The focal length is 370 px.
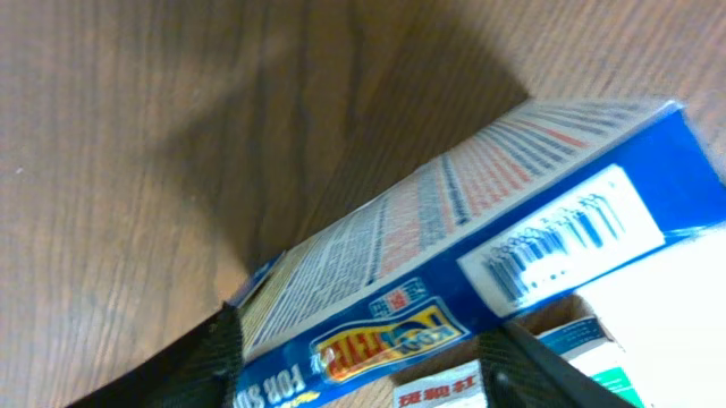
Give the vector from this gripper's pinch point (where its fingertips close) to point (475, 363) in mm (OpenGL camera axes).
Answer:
(64, -54, -108)

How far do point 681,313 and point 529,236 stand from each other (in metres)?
0.174

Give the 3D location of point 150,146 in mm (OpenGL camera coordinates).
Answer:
(-107, 29, -188)

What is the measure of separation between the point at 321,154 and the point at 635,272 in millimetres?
165

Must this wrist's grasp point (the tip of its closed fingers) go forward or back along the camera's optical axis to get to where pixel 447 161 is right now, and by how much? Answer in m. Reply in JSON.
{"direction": "forward", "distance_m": 0.058}

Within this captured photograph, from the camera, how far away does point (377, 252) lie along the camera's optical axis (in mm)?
108

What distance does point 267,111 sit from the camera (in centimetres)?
17.3

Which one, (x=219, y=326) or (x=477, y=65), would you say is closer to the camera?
(x=219, y=326)

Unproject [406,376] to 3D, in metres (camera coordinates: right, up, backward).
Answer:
(0.028, -0.105, -0.221)

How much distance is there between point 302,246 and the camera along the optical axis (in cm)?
18.6

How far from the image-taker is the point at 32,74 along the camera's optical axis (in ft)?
0.596

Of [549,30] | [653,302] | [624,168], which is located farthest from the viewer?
[653,302]

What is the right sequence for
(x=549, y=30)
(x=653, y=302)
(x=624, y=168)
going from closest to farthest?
1. (x=624, y=168)
2. (x=549, y=30)
3. (x=653, y=302)

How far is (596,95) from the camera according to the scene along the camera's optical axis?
15.3 centimetres

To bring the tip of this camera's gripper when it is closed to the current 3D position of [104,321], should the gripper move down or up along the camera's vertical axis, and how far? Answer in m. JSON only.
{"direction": "down", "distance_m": 0.042}

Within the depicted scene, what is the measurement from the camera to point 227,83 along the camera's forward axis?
0.171m

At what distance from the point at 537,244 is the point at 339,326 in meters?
0.048

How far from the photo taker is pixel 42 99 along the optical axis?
0.609 feet

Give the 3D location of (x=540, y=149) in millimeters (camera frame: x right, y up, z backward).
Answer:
(48, 14, -97)

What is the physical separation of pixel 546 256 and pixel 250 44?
0.149 m

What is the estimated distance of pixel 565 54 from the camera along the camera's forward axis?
14.9cm

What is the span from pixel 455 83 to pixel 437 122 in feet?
0.060

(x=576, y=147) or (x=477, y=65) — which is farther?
(x=477, y=65)

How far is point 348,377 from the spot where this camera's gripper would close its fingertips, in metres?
0.011

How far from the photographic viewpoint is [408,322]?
82mm

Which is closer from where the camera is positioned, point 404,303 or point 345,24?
point 404,303

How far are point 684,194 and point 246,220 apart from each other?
0.577 ft
